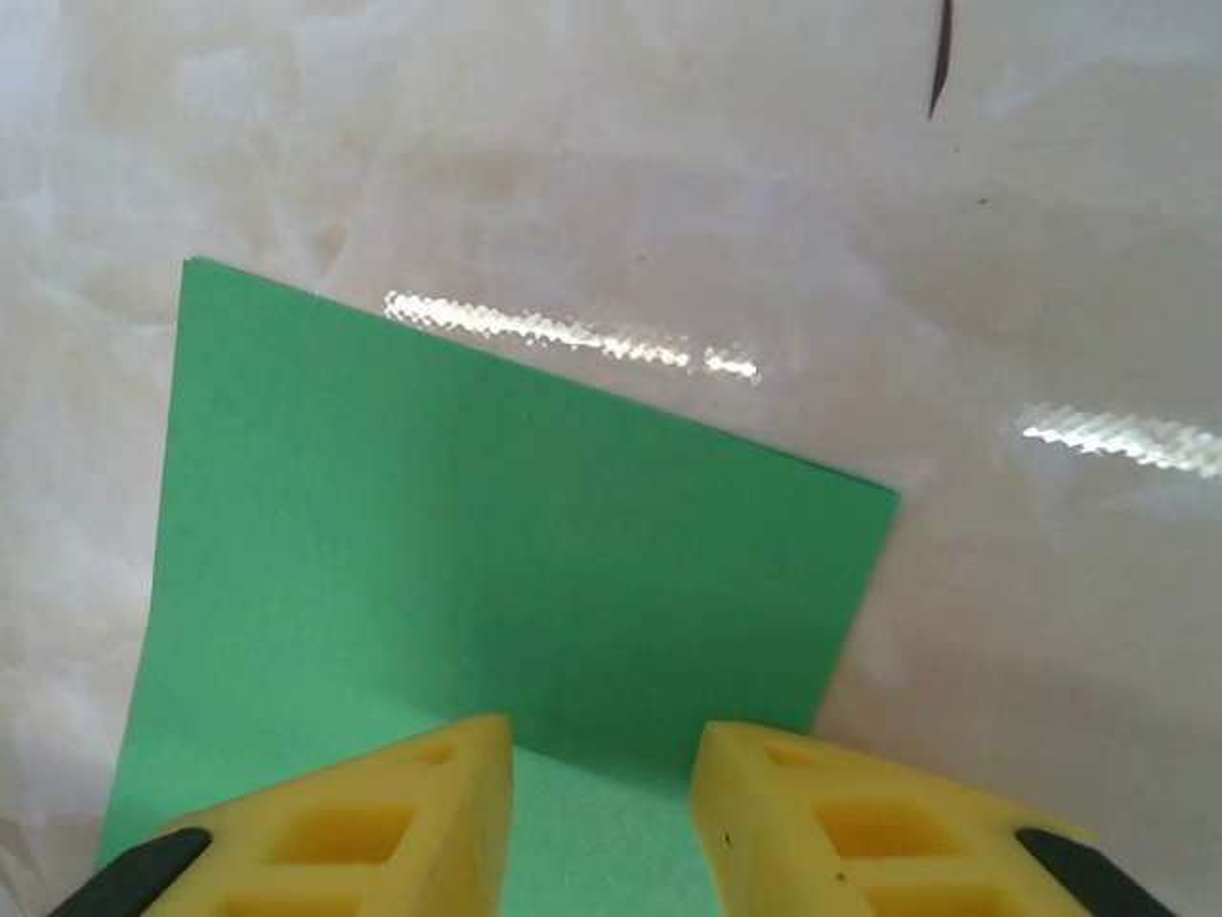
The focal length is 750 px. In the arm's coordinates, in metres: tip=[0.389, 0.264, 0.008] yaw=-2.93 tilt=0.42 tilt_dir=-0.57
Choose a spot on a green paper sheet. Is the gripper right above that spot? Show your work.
Green paper sheet: at (417, 533)
Going straight down, the gripper lands at: (620, 744)
Gap right in the image ≈ -0.027 m
Gap up in the image ≈ 0.025 m
Image right, in the arm's axes = (cos(yaw), sin(yaw)) = (cos(-2.93), sin(-2.93)) = (-0.978, -0.210)
Image up, in the arm's axes = (-sin(yaw), cos(yaw)) = (0.210, -0.978)
Move = gap right × image right + gap up × image up = -0.027 × (-0.978, -0.210) + 0.025 × (0.210, -0.978) = (0.032, -0.019) m
Target = tip + move = (0.389, 0.264) + (0.032, -0.019) = (0.421, 0.245) m
Length of the move = √(0.032² + (-0.019)²) = 0.037 m
Lined up (within 0.02 m)? 0.037 ≥ 0.02, so no
